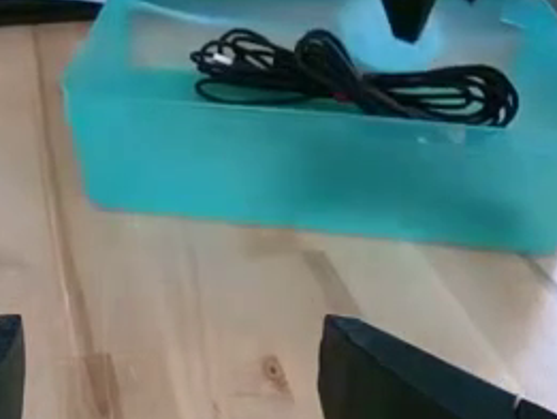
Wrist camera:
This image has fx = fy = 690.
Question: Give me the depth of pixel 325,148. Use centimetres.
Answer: It's about 31.3 centimetres away.

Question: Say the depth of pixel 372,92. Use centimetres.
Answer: The depth is 41.7 centimetres.

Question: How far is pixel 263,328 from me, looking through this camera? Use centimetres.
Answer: About 28.8 centimetres.

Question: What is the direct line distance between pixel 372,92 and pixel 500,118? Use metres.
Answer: 0.072 metres

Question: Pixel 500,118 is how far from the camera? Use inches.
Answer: I'd say 16.9 inches.

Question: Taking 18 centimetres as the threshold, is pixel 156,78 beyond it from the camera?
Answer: yes

